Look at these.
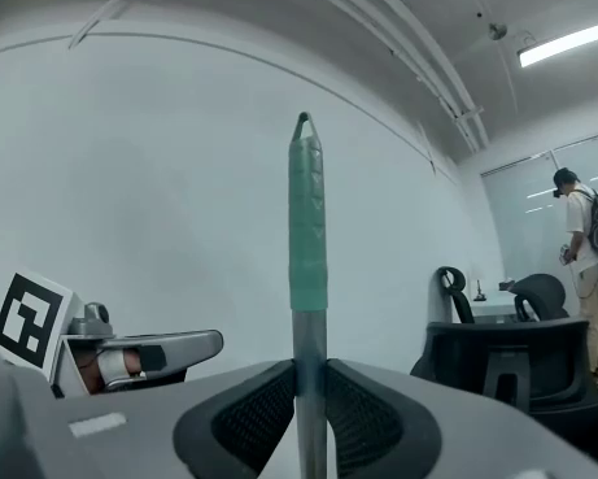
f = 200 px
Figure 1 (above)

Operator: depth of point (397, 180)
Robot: Approx. 1.068 meters
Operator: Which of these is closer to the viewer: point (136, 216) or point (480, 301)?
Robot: Point (136, 216)
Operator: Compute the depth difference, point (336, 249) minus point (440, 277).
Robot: Approx. -0.393 meters
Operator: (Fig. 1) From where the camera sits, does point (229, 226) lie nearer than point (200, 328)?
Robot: No
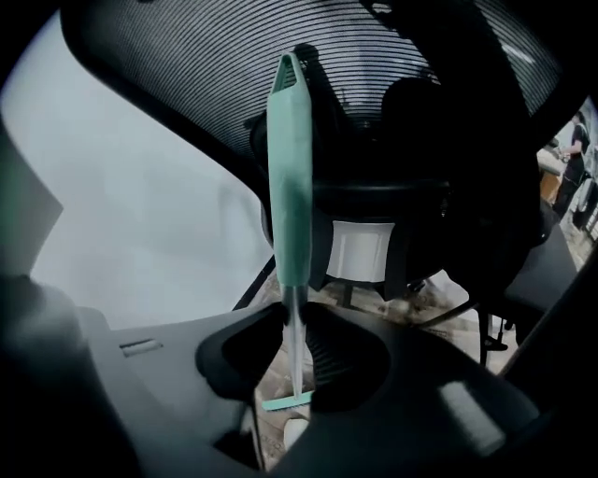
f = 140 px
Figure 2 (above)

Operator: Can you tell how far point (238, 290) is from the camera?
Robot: Approx. 0.590 meters
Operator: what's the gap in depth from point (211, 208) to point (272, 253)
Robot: Approx. 0.316 meters
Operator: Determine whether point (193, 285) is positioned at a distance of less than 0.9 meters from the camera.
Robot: Yes
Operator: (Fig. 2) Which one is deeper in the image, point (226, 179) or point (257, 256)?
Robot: Point (257, 256)
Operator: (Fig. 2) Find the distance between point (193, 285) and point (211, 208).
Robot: Approx. 0.275 meters
